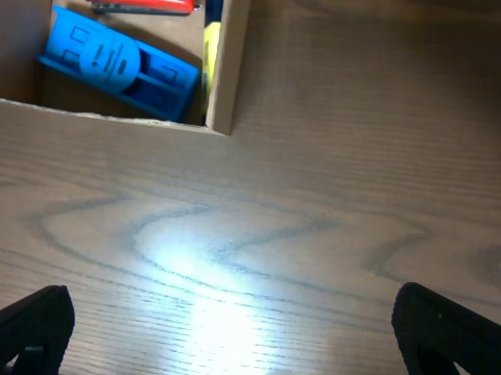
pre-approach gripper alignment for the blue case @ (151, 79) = left by 7 cm, then up by 3 cm
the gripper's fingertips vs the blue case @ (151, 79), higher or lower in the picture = lower
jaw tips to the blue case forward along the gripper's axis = 23 cm
